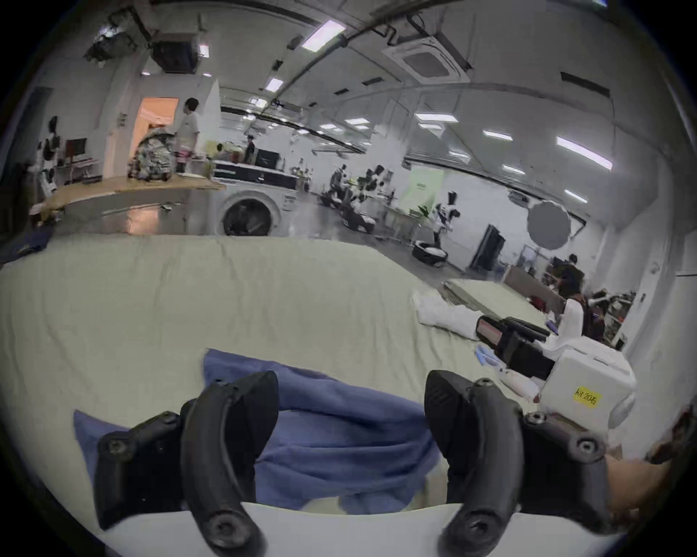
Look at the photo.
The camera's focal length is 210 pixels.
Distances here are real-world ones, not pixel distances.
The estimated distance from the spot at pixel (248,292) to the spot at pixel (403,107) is 7.805 metres.
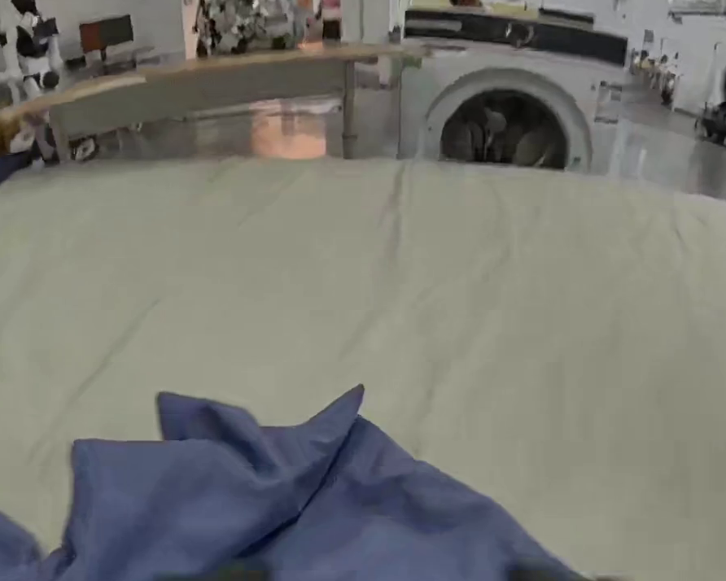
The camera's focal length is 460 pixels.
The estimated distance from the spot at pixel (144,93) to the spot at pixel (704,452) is 1.021 metres.
